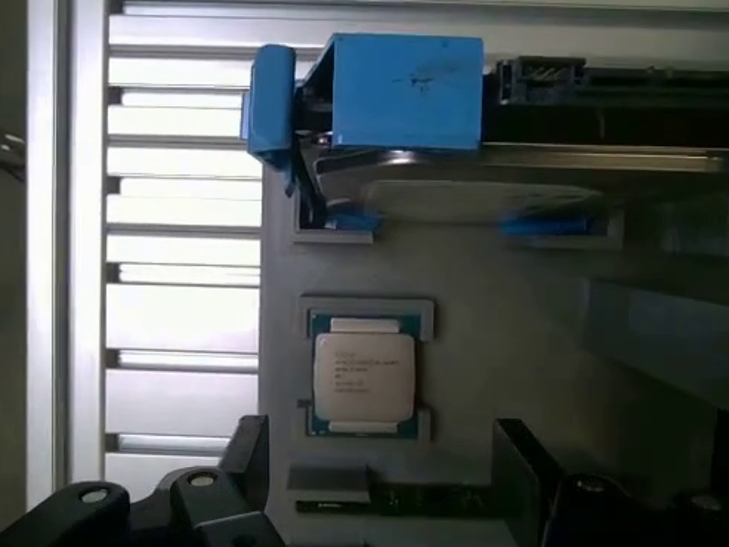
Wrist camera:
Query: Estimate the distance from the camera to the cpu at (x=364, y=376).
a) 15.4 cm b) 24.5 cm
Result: b) 24.5 cm
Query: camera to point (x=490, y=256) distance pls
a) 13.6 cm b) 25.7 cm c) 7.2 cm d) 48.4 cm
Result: b) 25.7 cm
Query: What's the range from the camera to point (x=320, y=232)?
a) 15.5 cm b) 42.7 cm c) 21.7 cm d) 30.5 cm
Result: c) 21.7 cm
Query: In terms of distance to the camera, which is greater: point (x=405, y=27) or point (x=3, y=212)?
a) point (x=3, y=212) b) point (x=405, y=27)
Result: a) point (x=3, y=212)
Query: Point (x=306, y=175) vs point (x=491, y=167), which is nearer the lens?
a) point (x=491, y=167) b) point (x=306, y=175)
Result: a) point (x=491, y=167)
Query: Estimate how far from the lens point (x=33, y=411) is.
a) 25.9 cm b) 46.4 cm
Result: a) 25.9 cm
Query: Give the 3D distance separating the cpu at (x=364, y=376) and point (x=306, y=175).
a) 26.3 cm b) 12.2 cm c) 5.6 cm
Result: b) 12.2 cm
